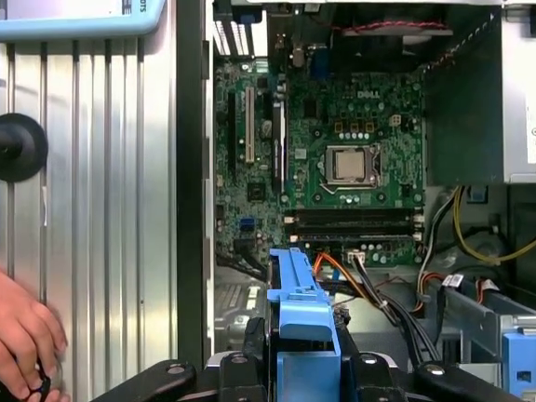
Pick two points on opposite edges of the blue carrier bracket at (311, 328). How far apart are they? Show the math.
Actual size ≈ 1.9 cm
Edges: (279, 331), (334, 326)
Size in the image = sqrt((334 - 279)^2 + (331 - 326)^2) = 55 px
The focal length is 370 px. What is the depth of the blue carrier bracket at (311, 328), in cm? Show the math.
Distance from the camera = focal length * actual size / size in the image = 370 * 1.9 / 55 = 12.8 cm
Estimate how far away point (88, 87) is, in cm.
44.9
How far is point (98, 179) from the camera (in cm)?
44.9
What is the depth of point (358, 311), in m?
0.449
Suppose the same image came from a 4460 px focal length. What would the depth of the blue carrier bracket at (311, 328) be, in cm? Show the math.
Distance from the camera = focal length * actual size / size in the image = 4460 * 1.9 / 55 = 154.1 cm
